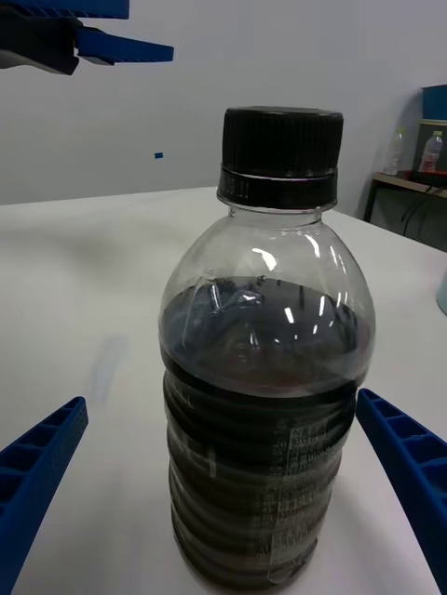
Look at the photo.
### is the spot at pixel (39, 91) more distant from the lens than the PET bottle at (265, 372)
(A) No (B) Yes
B

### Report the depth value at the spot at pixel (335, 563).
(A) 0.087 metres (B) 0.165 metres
B

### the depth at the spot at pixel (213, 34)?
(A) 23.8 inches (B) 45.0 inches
B

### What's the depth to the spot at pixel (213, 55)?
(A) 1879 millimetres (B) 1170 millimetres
B

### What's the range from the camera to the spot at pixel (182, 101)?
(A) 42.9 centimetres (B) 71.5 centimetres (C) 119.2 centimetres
C

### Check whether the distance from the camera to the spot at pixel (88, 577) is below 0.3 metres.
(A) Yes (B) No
A

